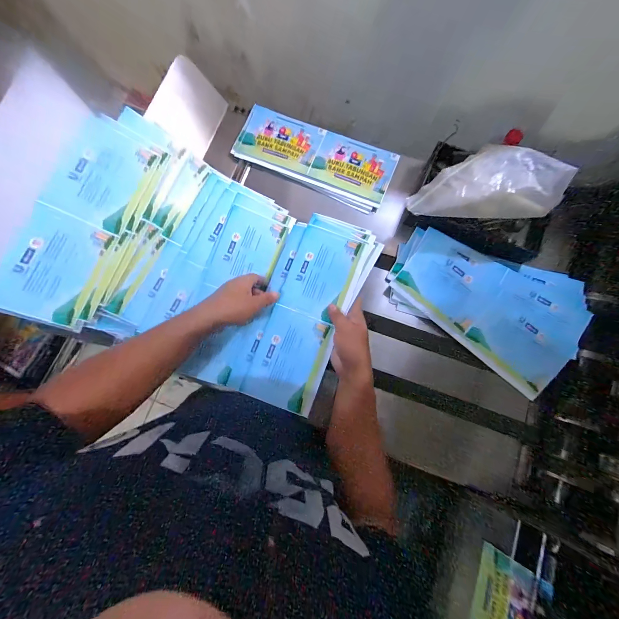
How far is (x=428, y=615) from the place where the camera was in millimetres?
580

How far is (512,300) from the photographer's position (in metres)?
0.495

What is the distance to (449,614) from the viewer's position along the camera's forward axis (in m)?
0.566

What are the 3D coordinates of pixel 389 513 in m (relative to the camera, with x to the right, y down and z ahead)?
(0.197, 0.504, 0.699)

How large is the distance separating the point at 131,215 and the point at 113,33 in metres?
0.587

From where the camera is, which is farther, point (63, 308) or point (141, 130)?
point (141, 130)

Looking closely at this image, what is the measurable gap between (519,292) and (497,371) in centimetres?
14.5

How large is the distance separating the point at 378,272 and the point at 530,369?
304mm

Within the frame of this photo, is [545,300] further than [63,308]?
Yes

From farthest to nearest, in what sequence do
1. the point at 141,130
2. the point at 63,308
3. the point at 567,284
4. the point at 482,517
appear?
the point at 482,517 → the point at 567,284 → the point at 141,130 → the point at 63,308

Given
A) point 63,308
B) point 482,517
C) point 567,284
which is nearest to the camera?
point 63,308

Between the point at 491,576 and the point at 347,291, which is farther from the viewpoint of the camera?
the point at 491,576

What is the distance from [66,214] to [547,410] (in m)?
0.887

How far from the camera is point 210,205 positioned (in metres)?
0.518

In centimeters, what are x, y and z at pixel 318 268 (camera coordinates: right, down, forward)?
(1.5, -7.1, 49.1)

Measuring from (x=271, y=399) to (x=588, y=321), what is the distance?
55.9 cm

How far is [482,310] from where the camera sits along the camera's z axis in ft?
1.605

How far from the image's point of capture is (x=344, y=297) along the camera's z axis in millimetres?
487

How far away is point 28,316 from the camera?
0.406m

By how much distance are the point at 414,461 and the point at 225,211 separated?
647 millimetres

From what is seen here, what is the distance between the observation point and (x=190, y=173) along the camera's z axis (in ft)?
1.710

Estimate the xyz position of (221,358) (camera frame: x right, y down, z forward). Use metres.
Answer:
(-0.150, 0.084, 0.482)

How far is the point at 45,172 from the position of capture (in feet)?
1.329
